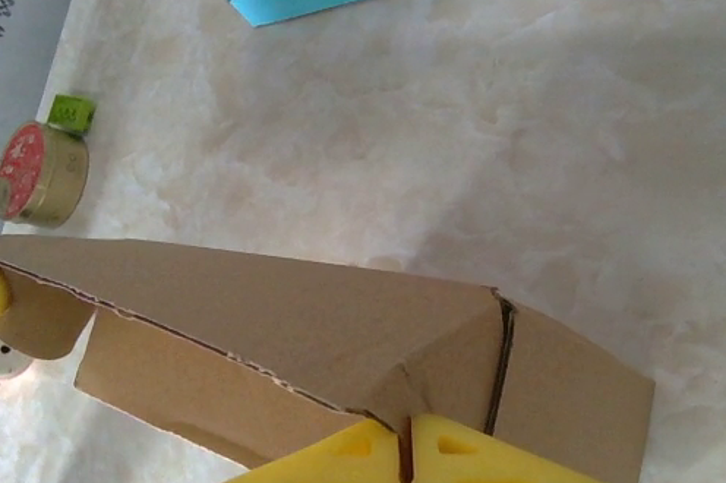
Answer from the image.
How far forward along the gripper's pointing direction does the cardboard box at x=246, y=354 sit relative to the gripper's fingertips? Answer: 0.007 m
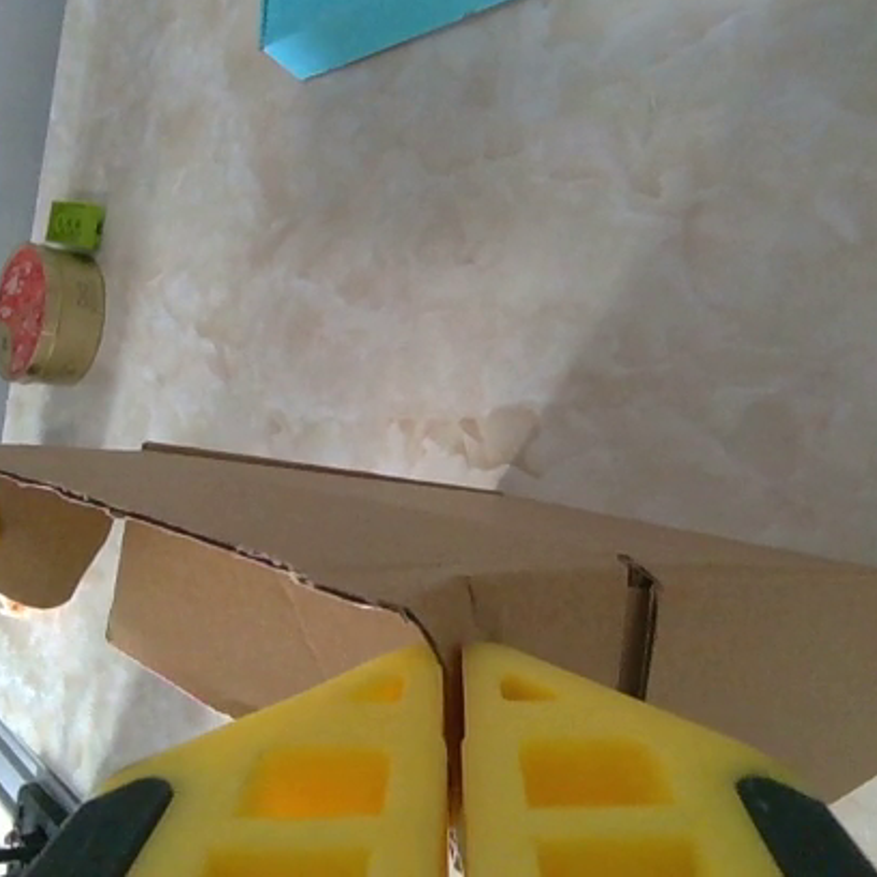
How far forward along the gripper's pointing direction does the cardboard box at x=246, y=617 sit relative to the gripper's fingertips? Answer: 0.069 m
